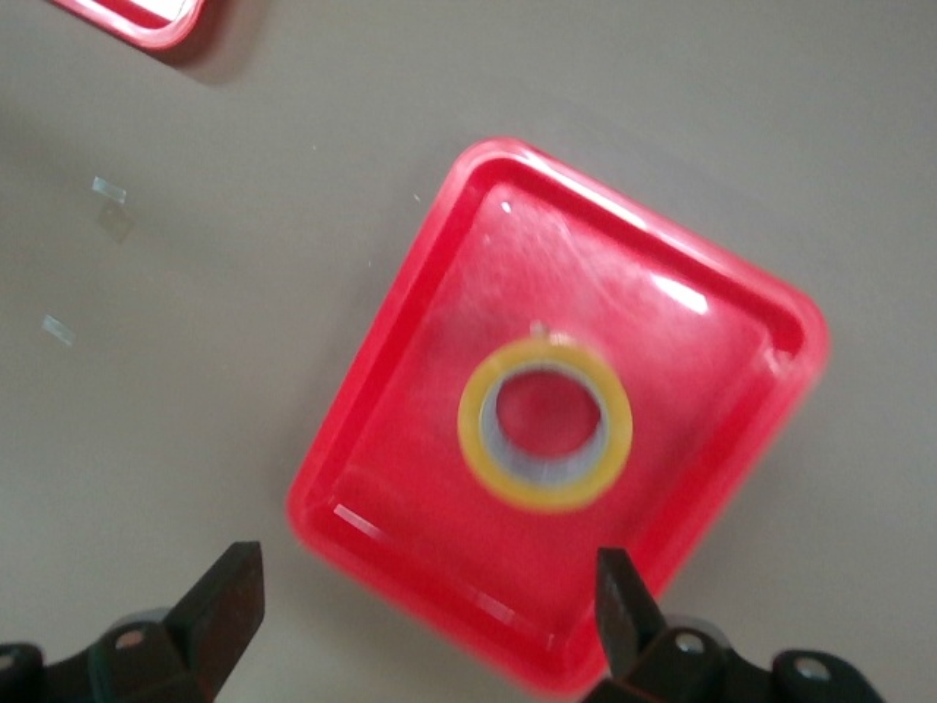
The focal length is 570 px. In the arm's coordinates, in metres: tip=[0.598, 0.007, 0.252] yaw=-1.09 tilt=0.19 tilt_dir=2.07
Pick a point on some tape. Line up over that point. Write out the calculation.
Tape: at (473, 425)
Where the gripper would land: (521, 395)
Offset right in the image ≈ -0.029 m
Offset up in the image ≈ -0.015 m
Image right, in the arm's axes = (cos(yaw), sin(yaw)) = (cos(-1.09), sin(-1.09)) = (0.462, -0.887)
Image up, in the arm's axes = (-sin(yaw), cos(yaw)) = (0.887, 0.462)
Move = offset right × image right + offset up × image up = -0.029 × (0.462, -0.887) + (-0.015) × (0.887, 0.462) = (-0.027, 0.019) m
Goal = tip + move = (0.598, 0.007) + (-0.027, 0.019) = (0.571, 0.026) m
Length of the move = √((-0.027)² + 0.019²) = 0.033 m
Lined up before the move (within 0.02 m)? 0.033 ≥ 0.02, so no
